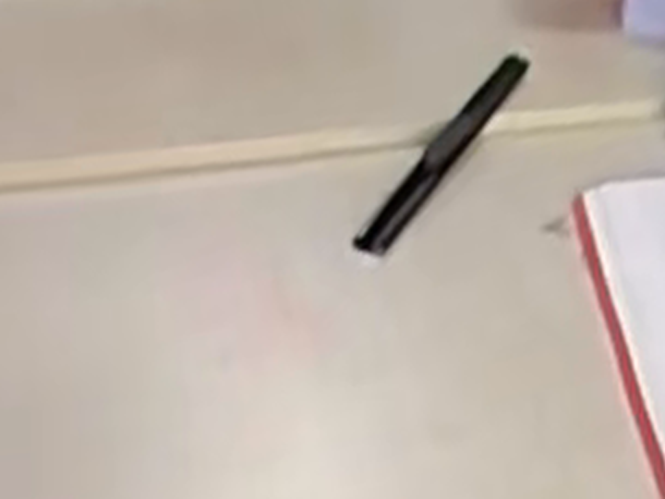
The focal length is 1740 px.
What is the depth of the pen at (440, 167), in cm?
59.8
